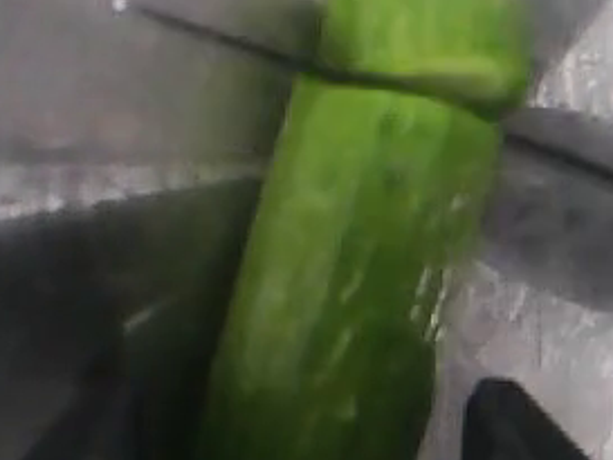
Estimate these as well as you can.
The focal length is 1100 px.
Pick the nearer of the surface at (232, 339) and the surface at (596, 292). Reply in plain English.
the surface at (232, 339)

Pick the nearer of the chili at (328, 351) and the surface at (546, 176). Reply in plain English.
the chili at (328, 351)

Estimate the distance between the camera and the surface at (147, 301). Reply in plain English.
Around 11.6 centimetres.

